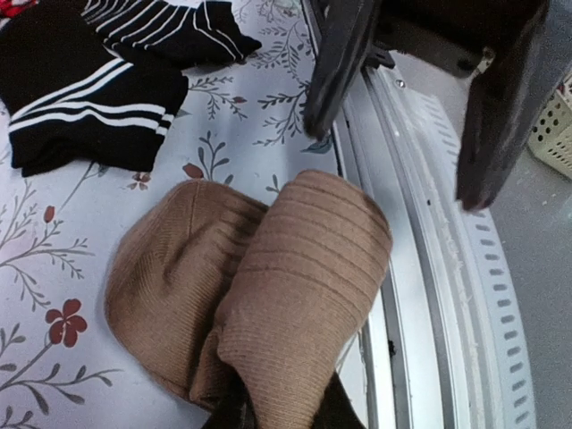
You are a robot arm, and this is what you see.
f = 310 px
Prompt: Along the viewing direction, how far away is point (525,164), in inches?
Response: 10.5 inches or so.

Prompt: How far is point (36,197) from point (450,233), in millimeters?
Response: Around 223 millimeters.

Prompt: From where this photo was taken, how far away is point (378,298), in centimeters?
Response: The camera is 13.4 centimeters from point (378,298).

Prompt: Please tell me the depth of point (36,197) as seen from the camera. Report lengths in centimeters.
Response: Point (36,197) sits about 10.6 centimeters away.

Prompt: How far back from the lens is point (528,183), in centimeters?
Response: Roughly 24.7 centimeters from the viewpoint.

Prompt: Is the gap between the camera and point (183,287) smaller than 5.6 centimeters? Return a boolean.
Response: false

